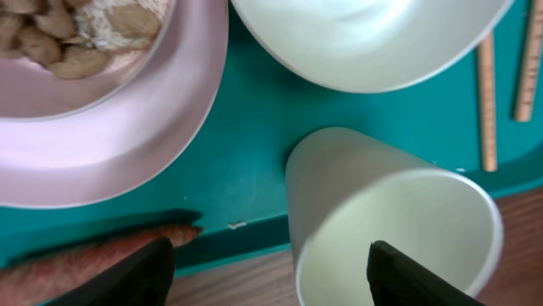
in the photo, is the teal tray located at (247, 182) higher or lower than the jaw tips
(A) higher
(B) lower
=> (A) higher
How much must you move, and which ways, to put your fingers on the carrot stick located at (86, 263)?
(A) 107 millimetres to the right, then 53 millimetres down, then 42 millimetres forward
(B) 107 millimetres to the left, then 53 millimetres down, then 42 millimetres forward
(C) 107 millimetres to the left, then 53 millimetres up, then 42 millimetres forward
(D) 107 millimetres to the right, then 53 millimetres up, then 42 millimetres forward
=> (B) 107 millimetres to the left, then 53 millimetres down, then 42 millimetres forward
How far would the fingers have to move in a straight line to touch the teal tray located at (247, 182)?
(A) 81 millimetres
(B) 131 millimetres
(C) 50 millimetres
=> (A) 81 millimetres
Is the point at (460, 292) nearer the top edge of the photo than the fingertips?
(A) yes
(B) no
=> (B) no
